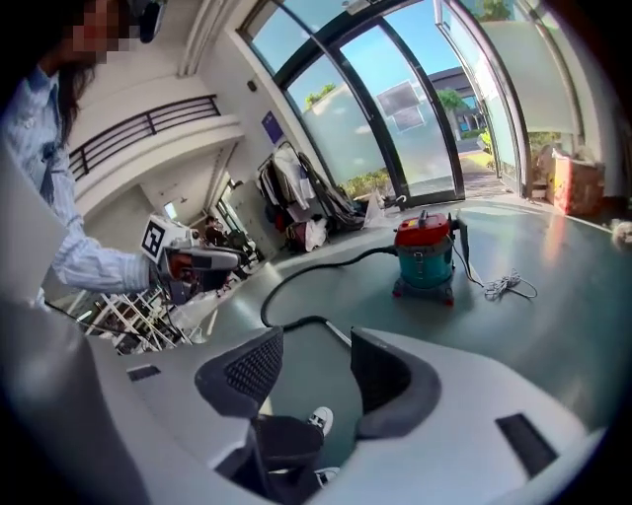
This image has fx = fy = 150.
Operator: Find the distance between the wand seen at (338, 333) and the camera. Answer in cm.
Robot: 82.8 centimeters
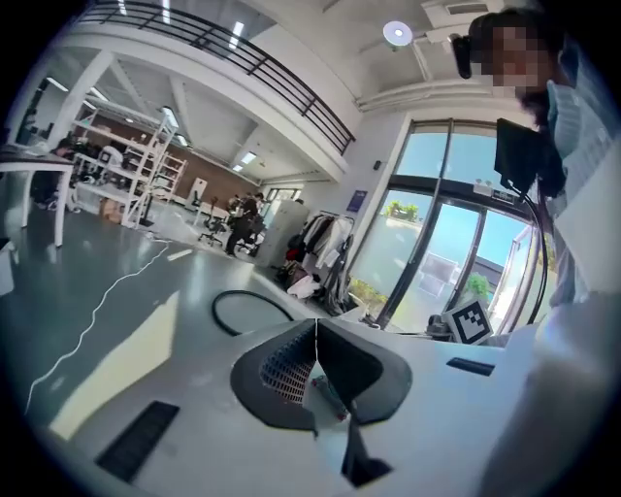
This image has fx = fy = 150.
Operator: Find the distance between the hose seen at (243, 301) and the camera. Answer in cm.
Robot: 151.0 centimeters
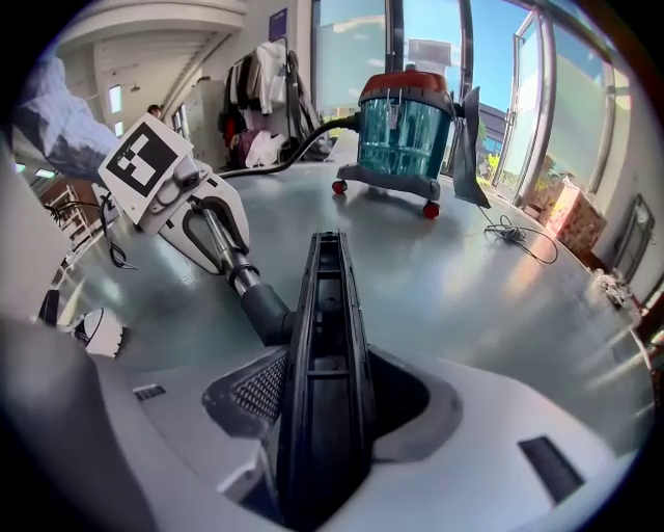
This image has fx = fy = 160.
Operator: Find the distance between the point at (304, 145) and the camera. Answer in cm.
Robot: 65.4 centimeters
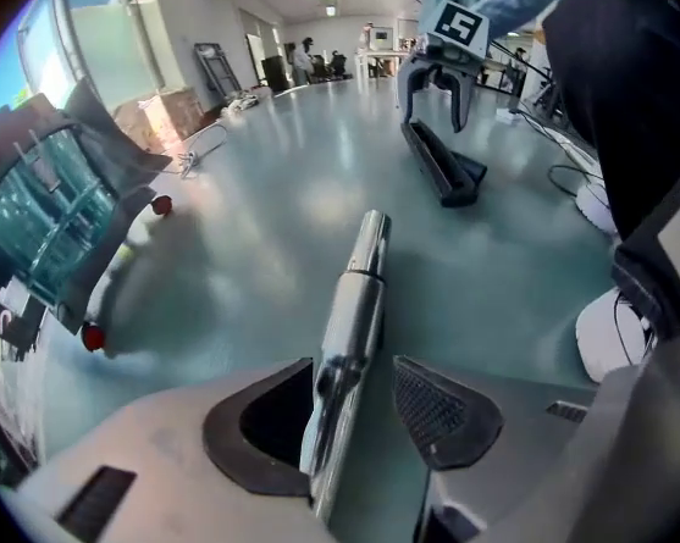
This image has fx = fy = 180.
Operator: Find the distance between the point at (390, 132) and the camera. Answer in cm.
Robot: 35.7 centimeters
